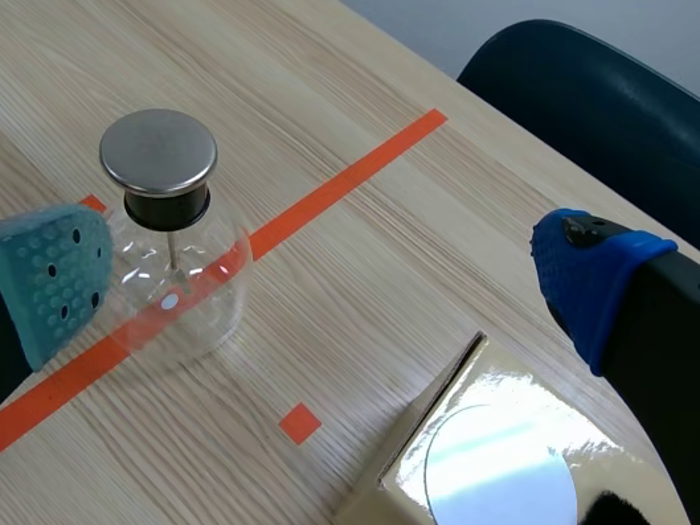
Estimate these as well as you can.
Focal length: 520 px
Someone wants to drag the metal cap near <156, 152> to the cardboard box near <488, 456>. Do they drag it right or left in the picture? right
Given a 3 centimetres finger opening, is the metal cap near <156, 152> narrow enough? no
In the image, is the metal cap near <156, 152> down or up with respect to the cardboard box near <488, 456>? up
